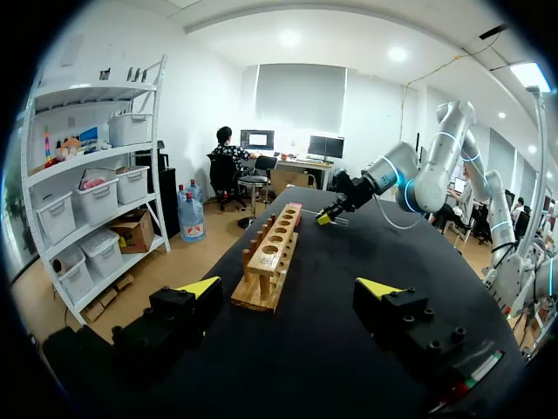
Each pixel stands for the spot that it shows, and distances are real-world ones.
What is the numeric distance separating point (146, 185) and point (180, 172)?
1.03 m

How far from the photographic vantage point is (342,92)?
234.7 centimetres

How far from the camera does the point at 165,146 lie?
1.67 m

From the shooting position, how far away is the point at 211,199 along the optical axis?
2.81 meters

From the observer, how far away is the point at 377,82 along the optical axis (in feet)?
7.00

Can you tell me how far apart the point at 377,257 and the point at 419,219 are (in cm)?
41.4

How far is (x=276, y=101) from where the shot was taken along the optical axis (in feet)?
8.67

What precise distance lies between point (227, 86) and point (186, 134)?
3.846ft

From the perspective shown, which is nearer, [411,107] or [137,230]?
[137,230]

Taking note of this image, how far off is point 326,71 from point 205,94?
6.229 ft

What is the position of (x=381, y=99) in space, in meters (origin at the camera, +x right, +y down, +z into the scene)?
(1.490, -1.799, 2.231)

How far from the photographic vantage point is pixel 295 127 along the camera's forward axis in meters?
2.73

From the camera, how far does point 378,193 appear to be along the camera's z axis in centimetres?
49.4

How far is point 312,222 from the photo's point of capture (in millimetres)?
565

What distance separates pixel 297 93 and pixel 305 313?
3.08 metres

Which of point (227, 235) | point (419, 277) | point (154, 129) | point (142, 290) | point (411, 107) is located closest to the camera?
point (419, 277)

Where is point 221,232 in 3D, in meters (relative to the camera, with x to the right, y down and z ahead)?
(-0.733, 0.212, 1.927)

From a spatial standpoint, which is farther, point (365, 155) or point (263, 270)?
point (365, 155)

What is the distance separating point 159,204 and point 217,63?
225.5 cm

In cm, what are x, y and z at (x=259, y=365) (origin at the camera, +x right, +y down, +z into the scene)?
(-3.3, 17.7, 15.8)

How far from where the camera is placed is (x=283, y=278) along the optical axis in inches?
12.12

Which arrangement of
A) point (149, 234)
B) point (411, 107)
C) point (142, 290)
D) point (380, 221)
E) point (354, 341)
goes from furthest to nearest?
point (411, 107) > point (149, 234) > point (142, 290) > point (380, 221) > point (354, 341)

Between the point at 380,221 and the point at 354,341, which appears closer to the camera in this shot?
the point at 354,341
